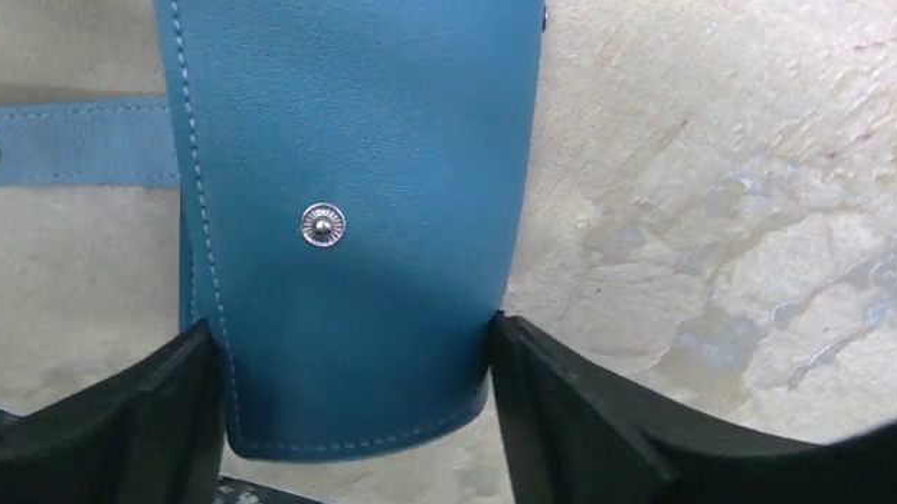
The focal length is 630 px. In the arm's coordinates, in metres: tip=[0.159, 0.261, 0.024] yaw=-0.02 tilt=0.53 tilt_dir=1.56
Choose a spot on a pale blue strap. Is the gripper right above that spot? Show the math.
Pale blue strap: at (88, 143)
Spot straight below the gripper: (362, 355)
Error right in the picture ≈ -0.064 m
Error up in the picture ≈ 0.049 m
Picture right, in the arm's axes = (cos(yaw), sin(yaw)) = (cos(-0.02), sin(-0.02)) = (1.000, -0.020)
Picture up, in the arm's axes = (-sin(yaw), cos(yaw)) = (0.020, 1.000)
Move = error right × picture right + error up × picture up = -0.064 × (1.000, -0.020) + 0.049 × (0.020, 1.000) = (-0.063, 0.050) m
Target = tip + move = (0.159, 0.261) + (-0.063, 0.050) = (0.096, 0.311) m
Distance to move = √((-0.063)² + 0.050²) = 0.080 m
Lined up (within 0.02 m)? 0.080 ≥ 0.02, so no
